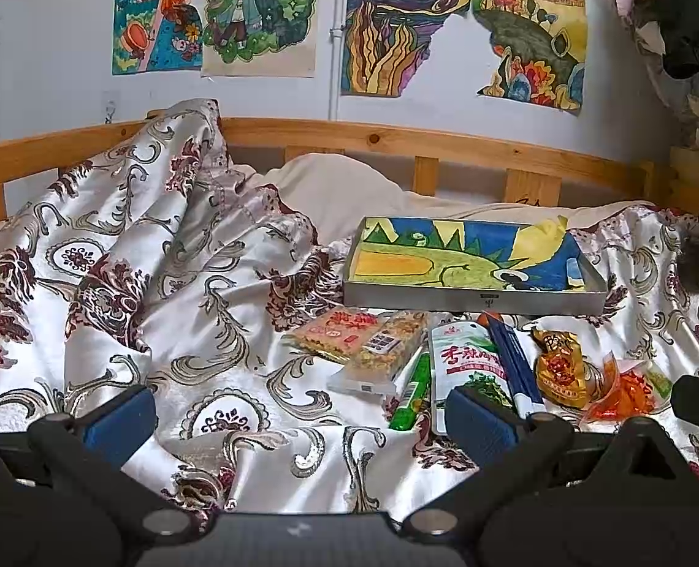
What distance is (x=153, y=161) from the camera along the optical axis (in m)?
0.637

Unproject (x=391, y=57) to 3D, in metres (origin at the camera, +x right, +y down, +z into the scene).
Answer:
(0.096, -0.466, 0.857)

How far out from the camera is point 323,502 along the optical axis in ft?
0.819

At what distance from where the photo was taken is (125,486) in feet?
0.211

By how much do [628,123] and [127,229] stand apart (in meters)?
1.007

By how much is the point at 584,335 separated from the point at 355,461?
0.345 m

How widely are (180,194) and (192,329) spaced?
23.2cm

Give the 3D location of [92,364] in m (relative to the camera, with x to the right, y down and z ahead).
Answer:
(-0.177, 0.057, 0.276)

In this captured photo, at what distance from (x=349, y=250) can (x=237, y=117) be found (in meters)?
0.436

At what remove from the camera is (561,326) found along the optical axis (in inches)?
19.48

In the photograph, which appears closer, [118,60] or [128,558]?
[128,558]

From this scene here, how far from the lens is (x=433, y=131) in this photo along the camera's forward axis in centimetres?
84.9

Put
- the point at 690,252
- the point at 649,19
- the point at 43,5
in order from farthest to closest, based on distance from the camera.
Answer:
the point at 43,5 > the point at 649,19 > the point at 690,252

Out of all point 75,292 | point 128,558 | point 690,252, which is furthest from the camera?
point 690,252

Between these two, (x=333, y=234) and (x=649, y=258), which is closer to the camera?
(x=649, y=258)

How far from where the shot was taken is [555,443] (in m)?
0.084

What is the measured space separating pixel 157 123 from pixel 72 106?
0.512m

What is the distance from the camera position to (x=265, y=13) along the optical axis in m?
0.842

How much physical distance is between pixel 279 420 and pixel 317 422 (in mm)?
33

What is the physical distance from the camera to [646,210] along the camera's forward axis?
0.673 m

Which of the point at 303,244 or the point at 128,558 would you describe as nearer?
the point at 128,558

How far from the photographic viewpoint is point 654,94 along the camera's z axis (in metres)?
0.795

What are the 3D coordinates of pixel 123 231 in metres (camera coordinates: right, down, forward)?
(-0.287, -0.067, 0.527)
